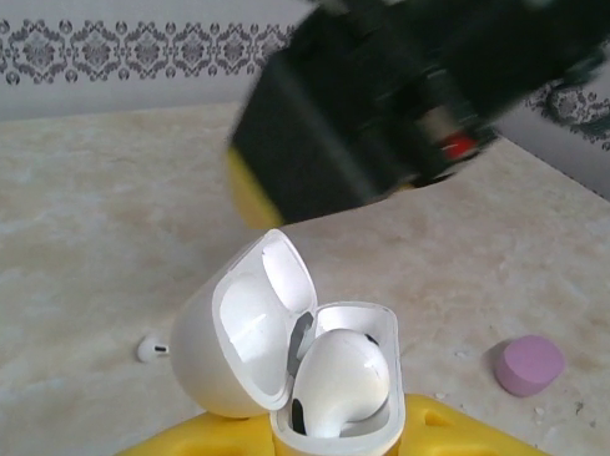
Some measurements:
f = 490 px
(1) How far is the closed purple case at (529, 364) from me, looking through this camera? I need it in cm. Digits only.
Solution: 37.5
(2) Roughly how much farther back than the spot at (147, 430) is the spot at (91, 241)? I need it in cm. Digits only.
Solution: 13.2
(3) Which is further off, the spot at (228, 420) or the spot at (483, 288)?
Solution: spot at (483, 288)
(4) Which one is more in the foreground, the spot at (59, 415) or the spot at (79, 155)?
Solution: spot at (59, 415)
(5) distance camera the spot at (13, 182)
I need it in cm. Digits only.
Solution: 48.4
